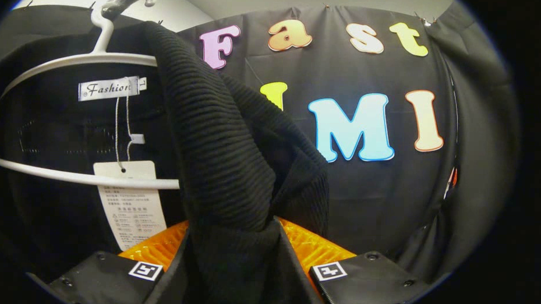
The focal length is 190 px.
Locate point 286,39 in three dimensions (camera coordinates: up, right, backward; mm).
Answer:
(661, 115, -810)

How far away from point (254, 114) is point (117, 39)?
13.0 cm

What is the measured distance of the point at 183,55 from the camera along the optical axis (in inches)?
3.03

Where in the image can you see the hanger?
(73,63)

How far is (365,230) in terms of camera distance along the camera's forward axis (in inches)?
26.57

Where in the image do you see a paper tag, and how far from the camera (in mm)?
(132, 207), 109 mm

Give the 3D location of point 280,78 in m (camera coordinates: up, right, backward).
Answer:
(0.391, 0.058, -0.817)

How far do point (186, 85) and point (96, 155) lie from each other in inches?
4.21

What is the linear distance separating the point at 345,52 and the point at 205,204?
37.68 inches

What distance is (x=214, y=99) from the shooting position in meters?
0.08

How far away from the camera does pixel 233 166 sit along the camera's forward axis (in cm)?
8.1

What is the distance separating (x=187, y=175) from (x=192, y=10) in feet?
10.11

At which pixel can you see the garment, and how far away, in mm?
[225,148], 81 mm

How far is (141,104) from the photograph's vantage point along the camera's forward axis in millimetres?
103

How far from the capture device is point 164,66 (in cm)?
7.5

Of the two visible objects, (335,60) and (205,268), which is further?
(335,60)

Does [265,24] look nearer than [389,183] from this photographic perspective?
No

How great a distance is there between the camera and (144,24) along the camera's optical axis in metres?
0.08

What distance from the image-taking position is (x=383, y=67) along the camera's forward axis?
2.236ft
